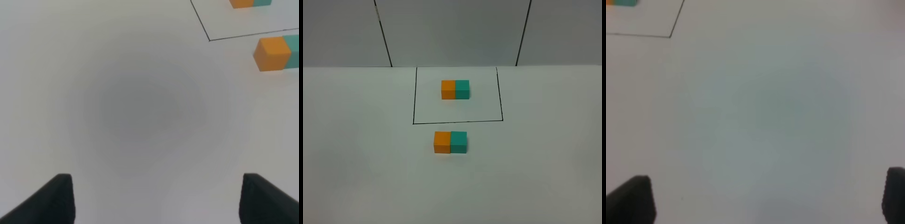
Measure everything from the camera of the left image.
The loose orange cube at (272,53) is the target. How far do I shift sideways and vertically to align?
0.192 m right, then 0.011 m up
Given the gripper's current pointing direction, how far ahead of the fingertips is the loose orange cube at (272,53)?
0.284 m
